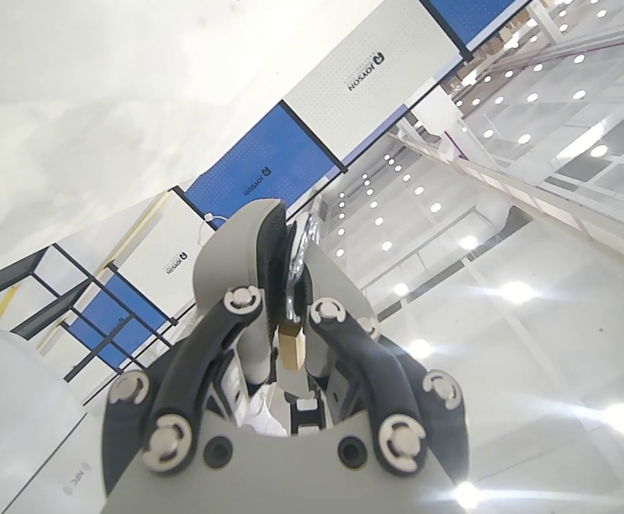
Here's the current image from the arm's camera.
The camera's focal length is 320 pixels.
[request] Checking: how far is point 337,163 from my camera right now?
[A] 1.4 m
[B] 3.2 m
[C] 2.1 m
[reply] [B]
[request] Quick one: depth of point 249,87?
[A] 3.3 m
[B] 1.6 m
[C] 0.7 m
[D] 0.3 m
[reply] [D]
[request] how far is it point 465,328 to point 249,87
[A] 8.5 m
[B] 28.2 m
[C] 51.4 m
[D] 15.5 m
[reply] [A]
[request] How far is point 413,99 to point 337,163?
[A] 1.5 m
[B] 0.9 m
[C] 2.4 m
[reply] [B]
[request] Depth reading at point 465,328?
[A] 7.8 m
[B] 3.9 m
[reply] [A]
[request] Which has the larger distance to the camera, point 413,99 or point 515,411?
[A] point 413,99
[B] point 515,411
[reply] [B]
